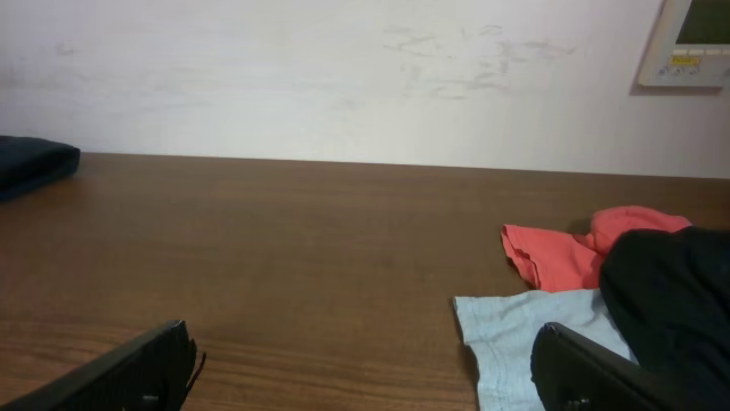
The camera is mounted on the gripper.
fingertips to the cloth at [556, 257] ... 358 mm
fingertips to the fabric at [665, 270] ... 349 mm
